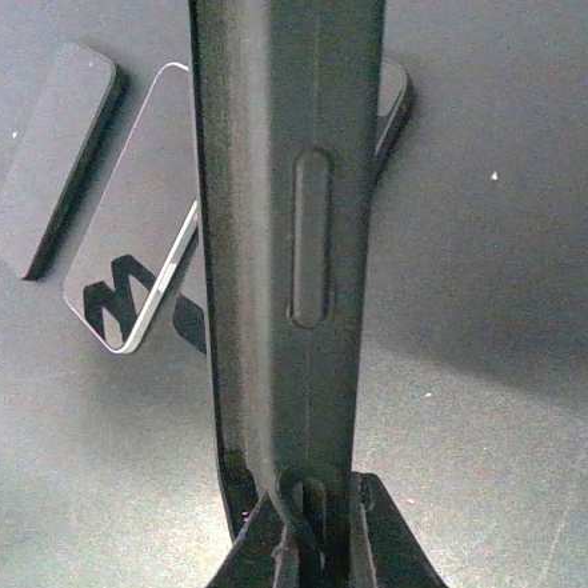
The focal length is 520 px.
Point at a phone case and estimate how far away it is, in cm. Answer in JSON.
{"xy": [128, 200], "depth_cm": 28.1}
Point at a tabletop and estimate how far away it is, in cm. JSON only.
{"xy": [527, 335], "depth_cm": 17.7}
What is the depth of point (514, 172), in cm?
18.5
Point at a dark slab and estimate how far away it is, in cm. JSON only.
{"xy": [54, 160], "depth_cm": 32.9}
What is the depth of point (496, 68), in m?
0.192
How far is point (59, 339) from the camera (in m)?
0.312
